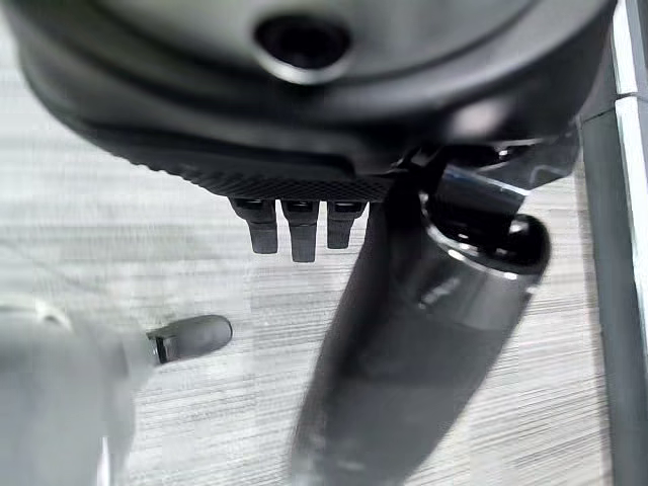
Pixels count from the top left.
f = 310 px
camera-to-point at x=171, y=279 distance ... 53.7 cm.
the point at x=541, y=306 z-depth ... 75.7 cm.
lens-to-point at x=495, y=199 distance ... 6.4 cm.
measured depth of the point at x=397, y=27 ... 4.7 cm.
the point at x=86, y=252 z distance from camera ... 50.9 cm.
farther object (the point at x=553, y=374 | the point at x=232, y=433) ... The point at x=553, y=374.
